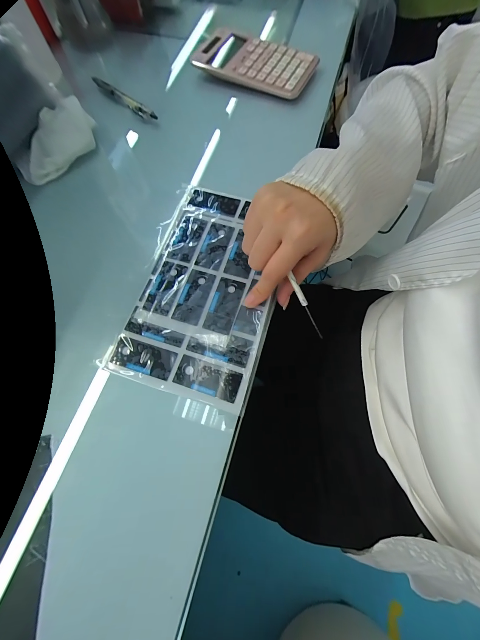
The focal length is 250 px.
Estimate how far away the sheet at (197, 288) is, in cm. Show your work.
Edge pixels: (240, 198), (170, 393)
Actual span parallel to the image plane ≈ 21.7 cm
Span in the image = √((240 − 170)² + (393 − 198)²) = 207 px
Depth = focal length × actual span / span in the image = 250 × 21.7 / 207 = 26.2 cm
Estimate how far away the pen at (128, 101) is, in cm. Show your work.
Edge pixels: (91, 78), (156, 120)
Actual span parallel to the image plane ≈ 11.6 cm
Span in the image = √((156 − 91)² + (120 − 78)²) = 77 px
Depth = focal length × actual span / span in the image = 250 × 11.6 / 77 = 37.7 cm
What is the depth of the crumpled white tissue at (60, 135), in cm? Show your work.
Edge pixels: (18, 169), (87, 113)
Actual span parallel to the image plane ≈ 11.8 cm
Span in the image = √((87 − 18)² + (169 − 113)²) = 89 px
Depth = focal length × actual span / span in the image = 250 × 11.8 / 89 = 33.1 cm
